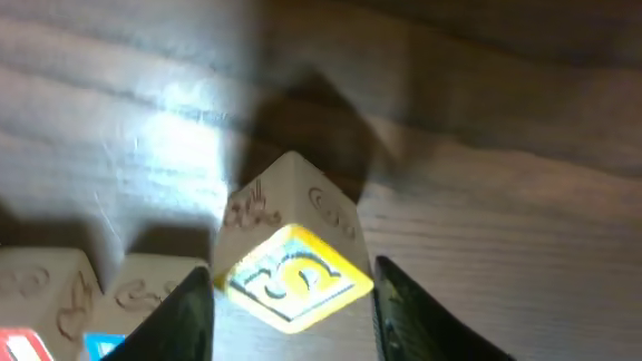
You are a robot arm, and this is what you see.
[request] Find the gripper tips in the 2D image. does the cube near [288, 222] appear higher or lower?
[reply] higher
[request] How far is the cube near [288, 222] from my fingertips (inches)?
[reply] 1.0
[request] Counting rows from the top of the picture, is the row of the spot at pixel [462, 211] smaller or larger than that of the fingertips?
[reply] smaller
